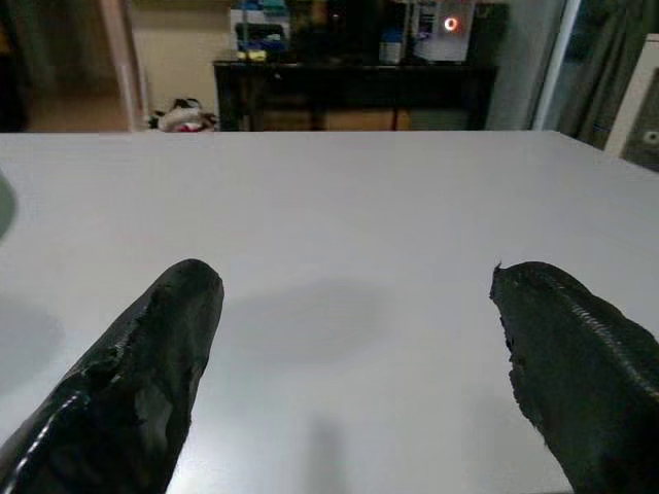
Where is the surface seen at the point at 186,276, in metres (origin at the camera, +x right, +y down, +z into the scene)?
(-0.030, 0.007, 0.091)

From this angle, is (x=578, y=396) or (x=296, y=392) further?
(x=296, y=392)

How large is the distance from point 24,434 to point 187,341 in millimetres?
27

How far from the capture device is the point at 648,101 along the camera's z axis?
3.371ft

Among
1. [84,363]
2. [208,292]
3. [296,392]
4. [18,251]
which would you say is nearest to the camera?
[84,363]

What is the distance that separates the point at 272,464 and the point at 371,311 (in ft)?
0.415

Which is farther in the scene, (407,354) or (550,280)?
(407,354)

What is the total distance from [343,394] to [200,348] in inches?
6.12

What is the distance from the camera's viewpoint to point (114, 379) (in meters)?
0.062

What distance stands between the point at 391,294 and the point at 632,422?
0.245m

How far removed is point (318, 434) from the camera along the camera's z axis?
7.95 inches

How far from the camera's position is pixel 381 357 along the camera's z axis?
248mm

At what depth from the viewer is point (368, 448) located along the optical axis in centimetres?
19.5

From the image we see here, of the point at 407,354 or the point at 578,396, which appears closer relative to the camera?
the point at 578,396

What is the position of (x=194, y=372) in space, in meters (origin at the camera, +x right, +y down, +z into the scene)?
(-0.026, 0.026, 0.083)

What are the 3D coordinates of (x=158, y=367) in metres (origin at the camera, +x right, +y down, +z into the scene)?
(-0.027, 0.020, 0.067)

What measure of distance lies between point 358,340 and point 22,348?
0.678 ft

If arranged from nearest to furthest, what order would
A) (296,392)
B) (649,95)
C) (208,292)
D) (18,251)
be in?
1. (208,292)
2. (296,392)
3. (18,251)
4. (649,95)

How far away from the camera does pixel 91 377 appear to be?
63 millimetres

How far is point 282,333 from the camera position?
10.51 inches

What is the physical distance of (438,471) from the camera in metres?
0.182

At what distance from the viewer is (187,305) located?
0.084 metres
